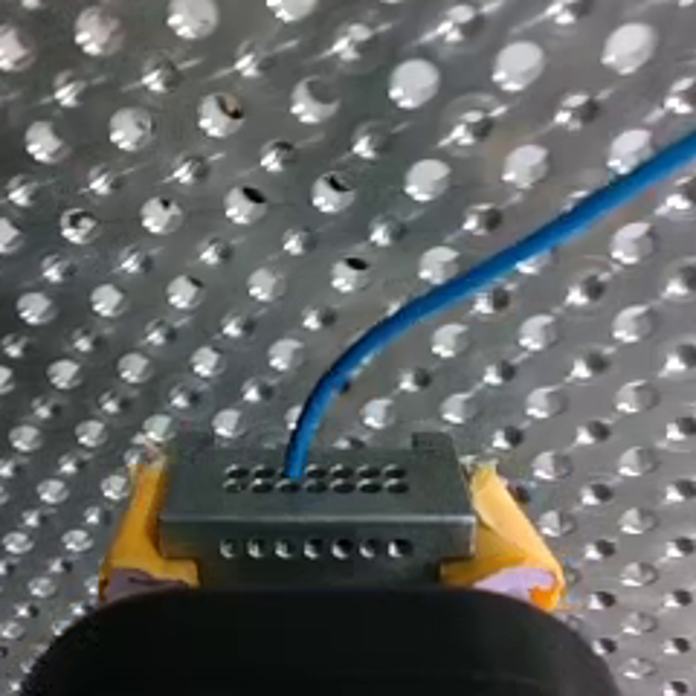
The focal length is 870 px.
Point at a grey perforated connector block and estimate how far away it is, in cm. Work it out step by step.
Position in the image: (361, 526)
Edges: (160, 510), (471, 510)
Span in pixels = 471 − 160 = 311 px
True span ≈ 4.3 cm
Distance from the camera = focal length × true span / span in pixels = 870 × 4.3 / 311 = 12.0 cm
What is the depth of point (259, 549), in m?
0.123
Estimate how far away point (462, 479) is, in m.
0.128
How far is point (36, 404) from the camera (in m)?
0.237
